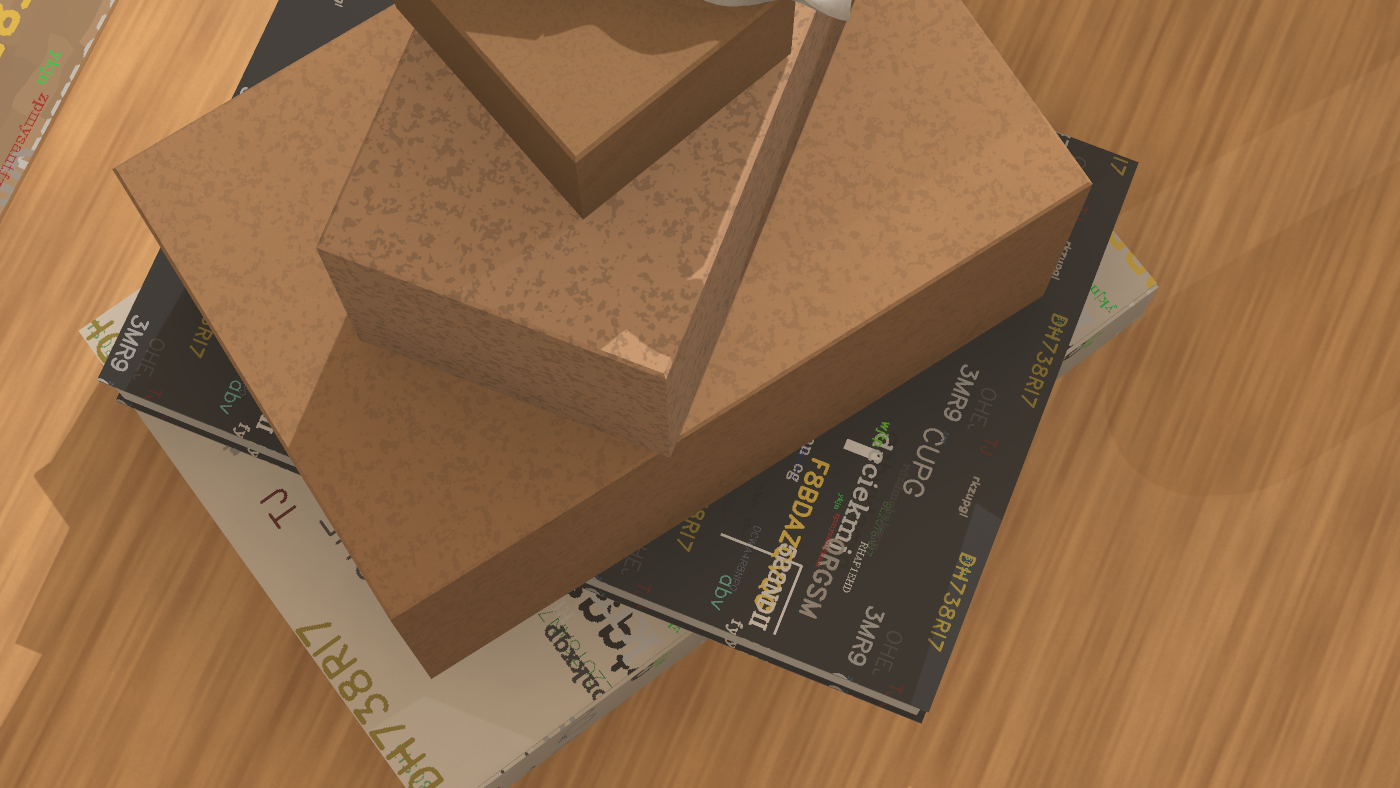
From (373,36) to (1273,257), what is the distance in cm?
28.3

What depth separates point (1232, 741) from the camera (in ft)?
2.329

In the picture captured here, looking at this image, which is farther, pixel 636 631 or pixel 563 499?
pixel 636 631

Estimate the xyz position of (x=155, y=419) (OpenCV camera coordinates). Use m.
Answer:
(-0.148, 0.007, 0.701)

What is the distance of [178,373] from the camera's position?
681 mm

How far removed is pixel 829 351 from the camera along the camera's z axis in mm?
592

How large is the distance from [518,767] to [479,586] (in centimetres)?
10.7

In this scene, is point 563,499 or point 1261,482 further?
point 1261,482

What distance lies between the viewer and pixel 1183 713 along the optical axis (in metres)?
0.712

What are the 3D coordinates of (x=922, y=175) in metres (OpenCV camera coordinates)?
(0.052, -0.051, 0.598)

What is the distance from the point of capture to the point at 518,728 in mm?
680

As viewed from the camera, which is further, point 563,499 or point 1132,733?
point 1132,733

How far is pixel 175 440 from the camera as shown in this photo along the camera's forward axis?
2.296ft

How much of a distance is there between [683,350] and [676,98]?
5.5cm

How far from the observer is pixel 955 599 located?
2.182ft

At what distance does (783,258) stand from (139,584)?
234 millimetres

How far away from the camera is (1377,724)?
711mm

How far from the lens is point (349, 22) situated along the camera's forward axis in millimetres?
706

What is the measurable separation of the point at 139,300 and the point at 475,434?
0.481 feet

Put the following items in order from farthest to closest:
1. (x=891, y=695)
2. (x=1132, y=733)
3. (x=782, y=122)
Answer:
(x=1132, y=733)
(x=891, y=695)
(x=782, y=122)

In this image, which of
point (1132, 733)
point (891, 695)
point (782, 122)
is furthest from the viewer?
point (1132, 733)

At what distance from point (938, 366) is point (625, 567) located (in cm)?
9.8

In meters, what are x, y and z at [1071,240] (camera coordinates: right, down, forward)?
(0.099, -0.041, 0.690)
